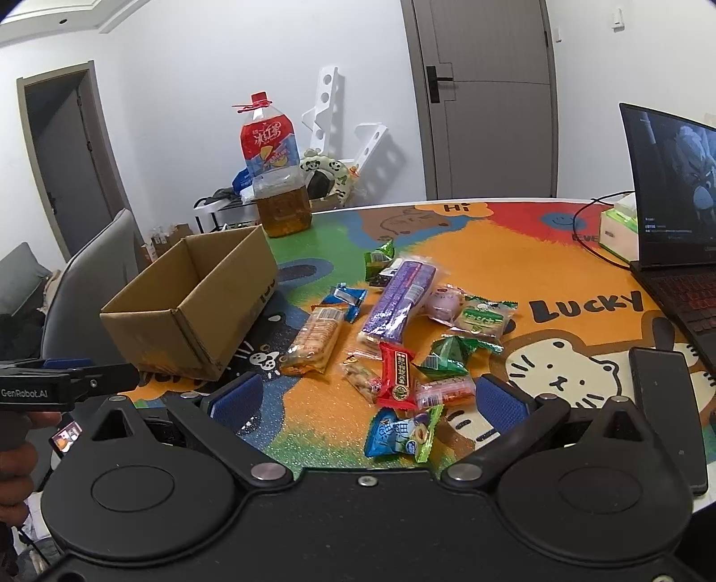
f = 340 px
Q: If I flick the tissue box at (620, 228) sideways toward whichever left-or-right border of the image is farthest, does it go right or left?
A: Left
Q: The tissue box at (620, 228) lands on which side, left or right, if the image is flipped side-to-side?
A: Left
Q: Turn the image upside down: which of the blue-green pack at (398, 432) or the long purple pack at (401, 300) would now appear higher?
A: The blue-green pack
